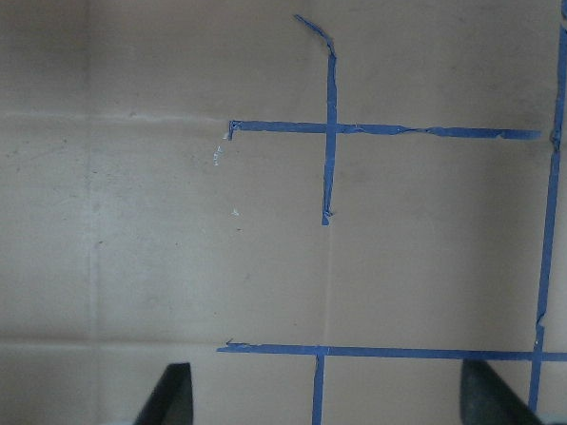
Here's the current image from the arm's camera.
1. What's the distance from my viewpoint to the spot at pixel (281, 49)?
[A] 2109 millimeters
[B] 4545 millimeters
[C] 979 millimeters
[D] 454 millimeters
D
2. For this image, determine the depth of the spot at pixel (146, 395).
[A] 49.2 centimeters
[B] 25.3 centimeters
A
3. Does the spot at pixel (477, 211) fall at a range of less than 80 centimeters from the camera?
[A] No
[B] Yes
B
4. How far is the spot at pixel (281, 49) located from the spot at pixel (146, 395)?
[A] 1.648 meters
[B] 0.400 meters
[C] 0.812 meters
B
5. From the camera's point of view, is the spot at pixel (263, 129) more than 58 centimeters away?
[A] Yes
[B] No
B
